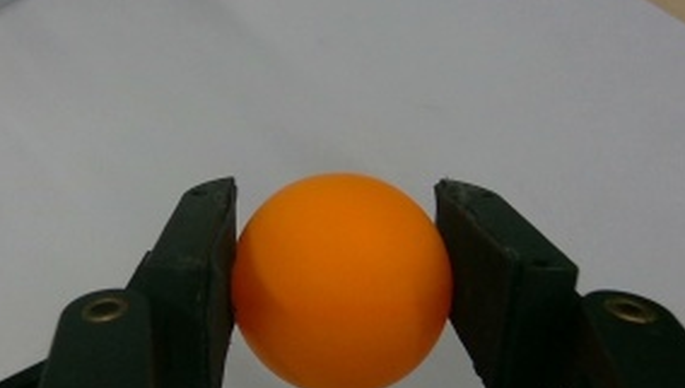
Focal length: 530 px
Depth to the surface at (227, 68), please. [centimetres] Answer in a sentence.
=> The depth of the surface at (227, 68) is 22.0 centimeters.
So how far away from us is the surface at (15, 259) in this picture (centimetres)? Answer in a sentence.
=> The surface at (15, 259) appears at a camera distance of 17.2 centimeters.
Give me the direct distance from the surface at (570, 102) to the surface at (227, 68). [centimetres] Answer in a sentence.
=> From the surface at (570, 102) to the surface at (227, 68) it is 15.0 centimeters.
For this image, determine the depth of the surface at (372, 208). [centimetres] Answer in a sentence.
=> In this image, the depth of the surface at (372, 208) is roughly 7.6 centimeters.
